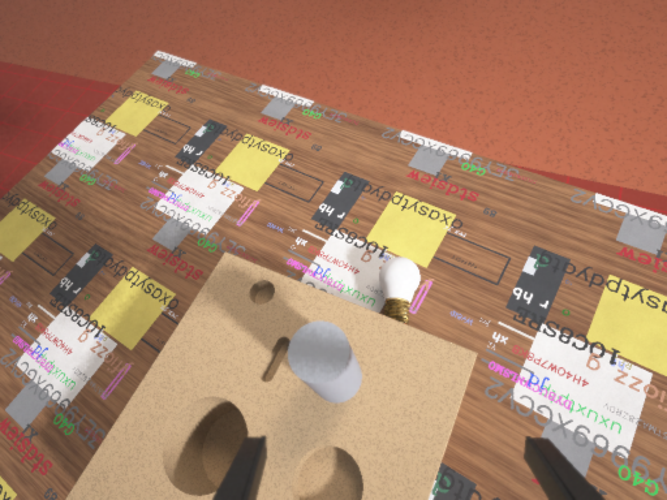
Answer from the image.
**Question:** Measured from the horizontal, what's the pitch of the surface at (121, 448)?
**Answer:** 0°

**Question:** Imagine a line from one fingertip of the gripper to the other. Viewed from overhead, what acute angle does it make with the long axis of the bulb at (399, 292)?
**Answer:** 82°

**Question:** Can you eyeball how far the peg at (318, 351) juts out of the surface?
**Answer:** 2 in

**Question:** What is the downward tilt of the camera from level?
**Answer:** 60°

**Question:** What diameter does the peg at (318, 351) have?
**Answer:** 1 in

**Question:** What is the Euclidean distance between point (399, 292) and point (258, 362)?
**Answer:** 4 in

